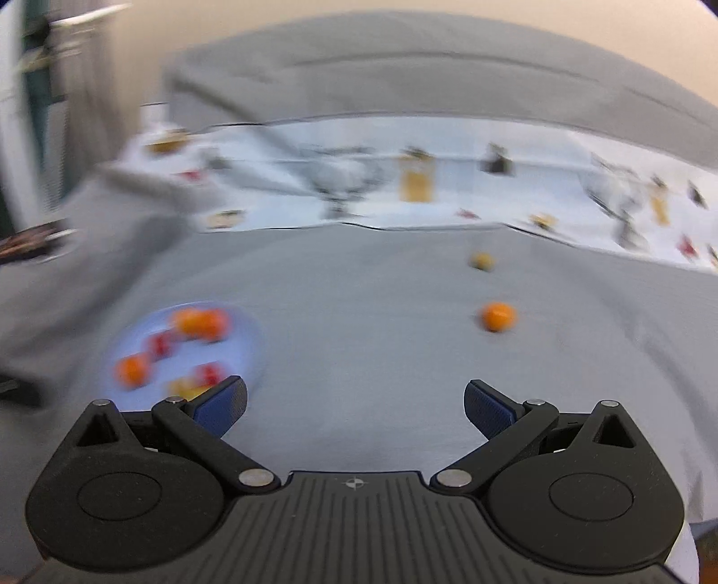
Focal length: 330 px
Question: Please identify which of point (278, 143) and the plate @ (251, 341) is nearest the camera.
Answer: Should be the plate @ (251, 341).

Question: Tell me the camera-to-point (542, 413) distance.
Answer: Point (542, 413) sits about 8.0 centimetres away.

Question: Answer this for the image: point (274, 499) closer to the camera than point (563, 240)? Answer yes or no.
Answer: Yes

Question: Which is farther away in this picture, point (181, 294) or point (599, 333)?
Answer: Point (181, 294), by depth.

